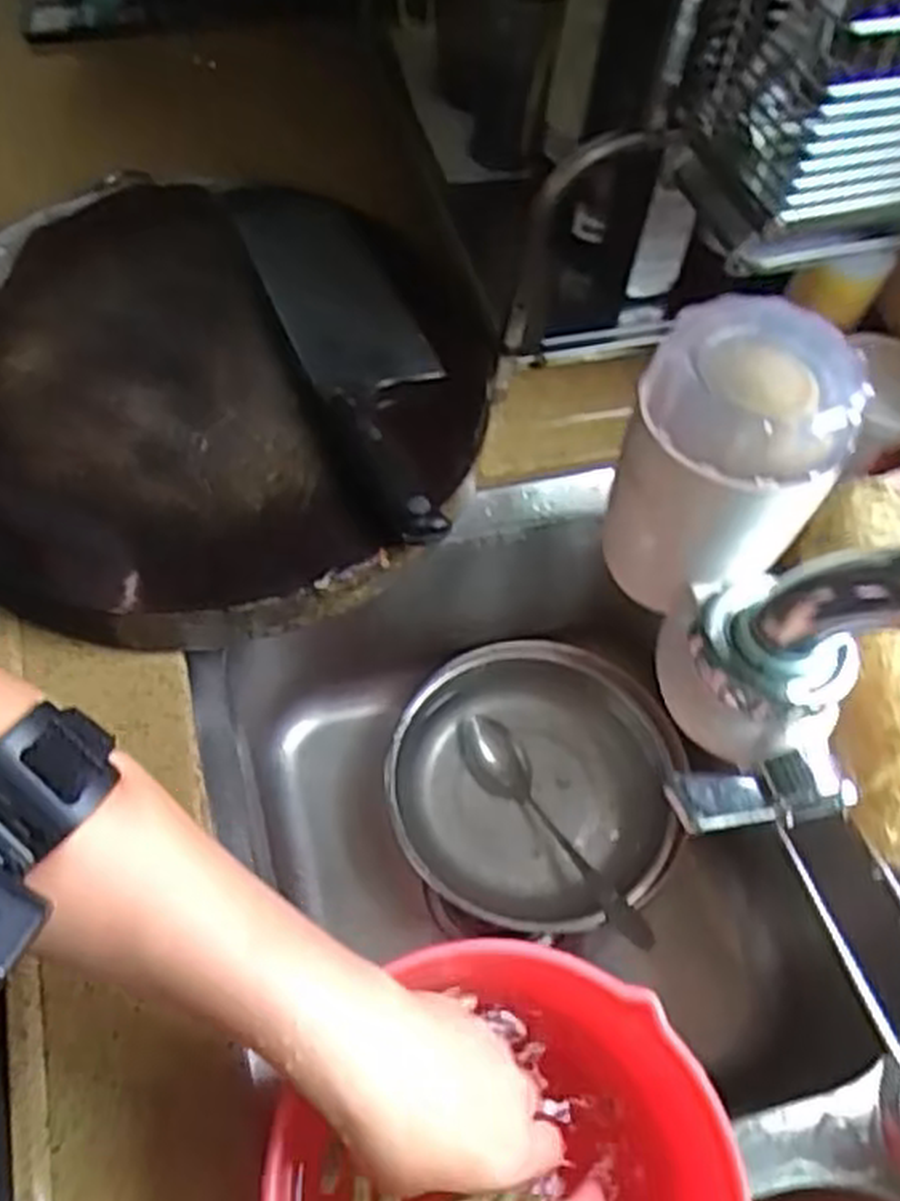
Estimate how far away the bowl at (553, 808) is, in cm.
69.2
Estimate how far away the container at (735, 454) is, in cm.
31.1
